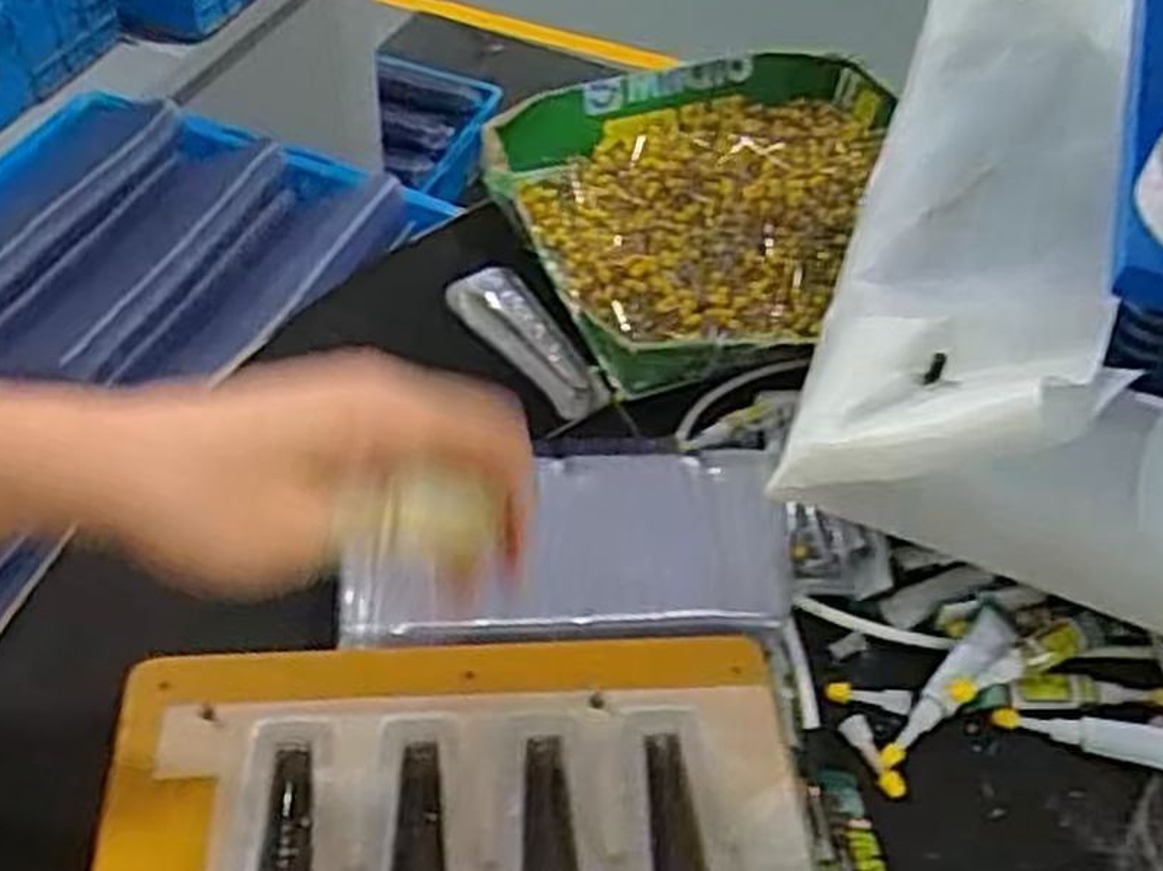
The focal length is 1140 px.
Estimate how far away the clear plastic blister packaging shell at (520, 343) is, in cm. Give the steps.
Edge pixels: (468, 274), (597, 412)
True span ≈ 9.4 cm
Span in the image = √((597 - 468)² + (412 - 274)²) = 189 px
Distance from the camera = focal length · true span / span in the image = 1140 · 9.4 / 189 = 56.7 cm
